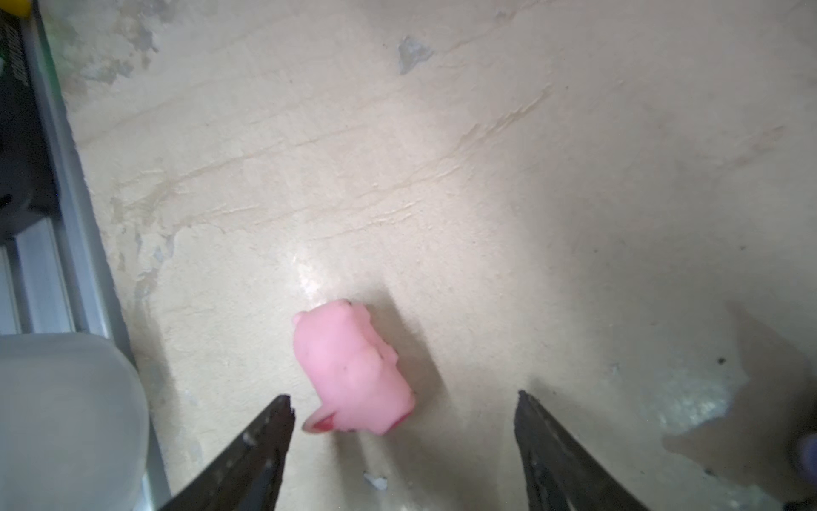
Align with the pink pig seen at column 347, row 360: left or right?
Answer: left
